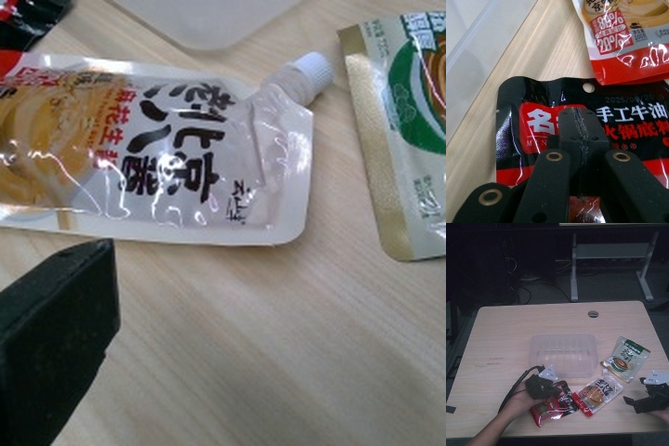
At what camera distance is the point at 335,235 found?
5.58 inches

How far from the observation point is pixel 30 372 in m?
0.063

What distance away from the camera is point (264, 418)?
11.5 cm

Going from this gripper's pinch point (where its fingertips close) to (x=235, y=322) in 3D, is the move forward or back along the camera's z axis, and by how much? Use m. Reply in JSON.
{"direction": "forward", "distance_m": 0.020}

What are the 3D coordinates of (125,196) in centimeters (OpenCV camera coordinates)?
(-3.4, -1.0, 14.8)

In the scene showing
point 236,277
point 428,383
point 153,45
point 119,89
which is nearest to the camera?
point 428,383

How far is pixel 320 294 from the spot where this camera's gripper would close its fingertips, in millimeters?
28

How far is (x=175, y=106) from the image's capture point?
0.514ft

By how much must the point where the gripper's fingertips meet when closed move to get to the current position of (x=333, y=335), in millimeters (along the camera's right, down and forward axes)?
(14, 27, 13)

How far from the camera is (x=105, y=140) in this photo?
155 millimetres

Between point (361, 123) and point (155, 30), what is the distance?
0.123 meters

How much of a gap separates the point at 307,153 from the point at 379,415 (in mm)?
90

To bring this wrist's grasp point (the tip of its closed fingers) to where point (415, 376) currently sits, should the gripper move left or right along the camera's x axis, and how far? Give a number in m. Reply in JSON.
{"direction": "right", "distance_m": 0.036}

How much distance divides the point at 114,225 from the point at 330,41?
5.48 inches

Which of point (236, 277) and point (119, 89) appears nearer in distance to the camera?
point (236, 277)

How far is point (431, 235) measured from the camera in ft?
0.436

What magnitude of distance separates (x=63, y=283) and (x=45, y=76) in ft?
0.459

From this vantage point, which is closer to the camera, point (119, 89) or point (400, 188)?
point (400, 188)

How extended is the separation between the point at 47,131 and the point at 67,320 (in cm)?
10.8

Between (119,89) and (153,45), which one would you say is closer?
(119,89)

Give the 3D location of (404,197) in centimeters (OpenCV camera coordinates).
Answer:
(6.6, -0.9, 14.0)

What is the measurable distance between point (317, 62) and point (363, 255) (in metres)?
0.086

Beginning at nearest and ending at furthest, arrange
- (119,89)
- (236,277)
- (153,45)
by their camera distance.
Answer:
(236,277) < (119,89) < (153,45)

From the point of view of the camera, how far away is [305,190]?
14.0cm

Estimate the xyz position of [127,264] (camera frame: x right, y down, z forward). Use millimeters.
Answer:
(-33, 15, 146)

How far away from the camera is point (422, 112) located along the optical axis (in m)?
0.149

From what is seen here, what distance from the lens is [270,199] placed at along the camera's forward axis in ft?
0.463
